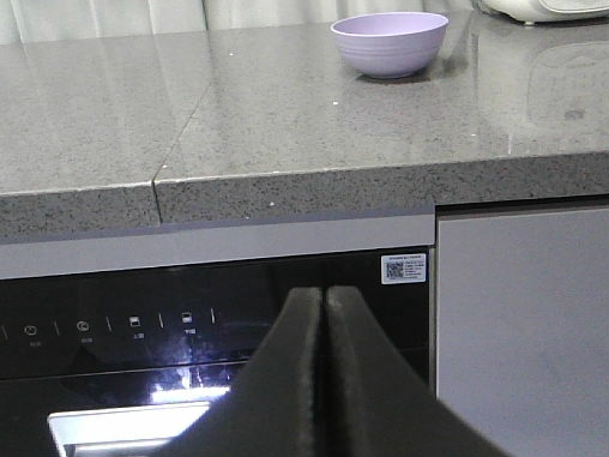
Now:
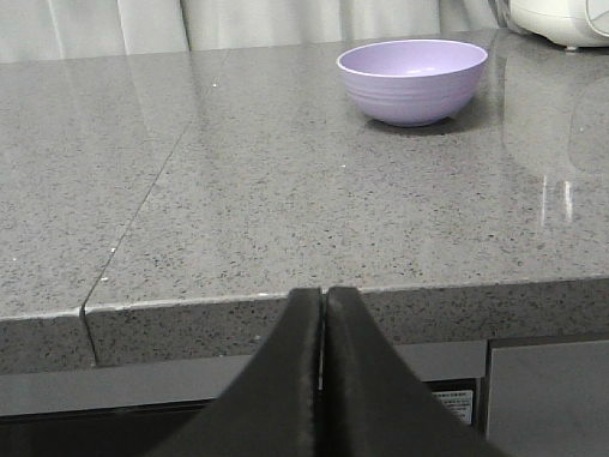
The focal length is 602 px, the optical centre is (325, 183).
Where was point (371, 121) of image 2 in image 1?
[358, 77]
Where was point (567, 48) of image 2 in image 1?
[525, 23]
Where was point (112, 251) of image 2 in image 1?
[167, 152]
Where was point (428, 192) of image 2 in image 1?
[396, 116]
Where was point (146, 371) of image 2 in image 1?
[194, 232]
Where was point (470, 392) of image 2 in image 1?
[424, 255]
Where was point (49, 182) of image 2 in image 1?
[111, 117]
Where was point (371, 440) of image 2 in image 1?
on the gripper
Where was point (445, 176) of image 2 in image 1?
[410, 108]
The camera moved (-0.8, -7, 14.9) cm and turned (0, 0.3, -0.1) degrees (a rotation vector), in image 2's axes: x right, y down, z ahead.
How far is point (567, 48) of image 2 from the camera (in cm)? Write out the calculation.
Match in image 1: (525, 23)
Lens distortion: small
Corrected for the turn = (525, 23) rotated by (0, -0.3, 0.1) degrees = (522, 24)
Shift in x = 522 - 567 = -45 px
Pixels from centre = 522 - 325 = 197 px
Depth = (focal length * move right - pixels from centre * move ahead) / shift = (602 * (-0.8) - 197 * 14.9) / (-45) = (-481.6 - 2935.3) / (-45) = -3416.9 / (-45) = 75.9 cm
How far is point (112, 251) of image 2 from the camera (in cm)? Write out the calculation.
Match in image 1: (167, 152)
Lens distortion: small
Corrected for the turn = (167, 152) rotated by (0, -0.3, 0.1) degrees = (164, 152)
Shift in y = 152 - 251 = -99 px
Pixels from centre = 152 - 183 = -31 px
Depth = (focal length * move down - pixels from centre * move ahead) / shift = (602 * (-7) - (-31) * 14.9) / (-99) = (-4214 - (-461.9)) / (-99) = -3752.1 / (-99) = 37.9 cm
